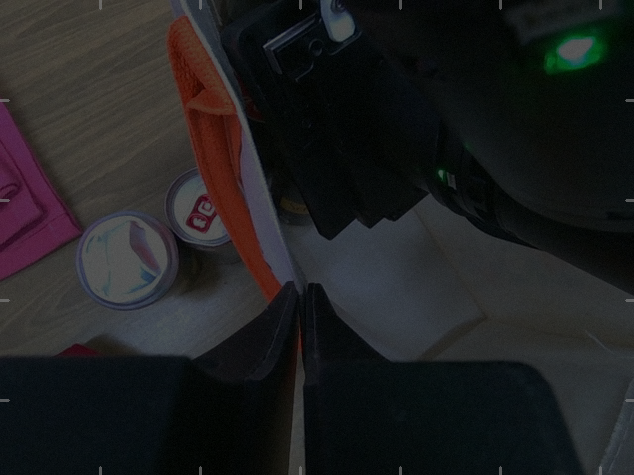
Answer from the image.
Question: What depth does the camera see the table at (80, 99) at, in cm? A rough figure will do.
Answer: 37

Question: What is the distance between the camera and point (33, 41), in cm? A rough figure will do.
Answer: 37

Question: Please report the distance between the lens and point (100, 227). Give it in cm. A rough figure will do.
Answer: 22

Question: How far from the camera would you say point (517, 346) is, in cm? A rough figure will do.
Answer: 31

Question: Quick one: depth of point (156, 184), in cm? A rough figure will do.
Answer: 37

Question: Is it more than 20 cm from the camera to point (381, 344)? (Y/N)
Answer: Y.

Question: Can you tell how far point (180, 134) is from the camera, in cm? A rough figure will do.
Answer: 38

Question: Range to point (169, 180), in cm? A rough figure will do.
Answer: 37

